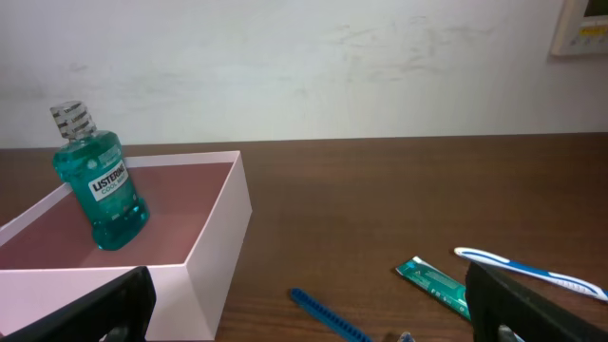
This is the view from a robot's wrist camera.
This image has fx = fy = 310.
I need to center on the toothpaste tube @ column 416, row 271. Shift left or right?
A) right
B) left
A
Tell me the along-axis distance from the gripper's tips to the toothpaste tube @ column 416, row 271.
A) 161 millimeters
B) 244 millimeters
A
How far in front of the tool tip does the toothbrush @ column 575, row 284 sit along the gripper's axis, ignoring sideways offset?
A) 138 millimeters
B) 218 millimeters
C) 88 millimeters
A
The toothbrush @ column 575, row 284 relative to the end effector axis, up/down, as seen from the wrist camera?
A) 137 millimeters down
B) 137 millimeters up
A
Need the left-right offset of the toothbrush @ column 575, row 284 wrt the fingertips.
A) 246 millimeters to the right
B) 246 millimeters to the left
A
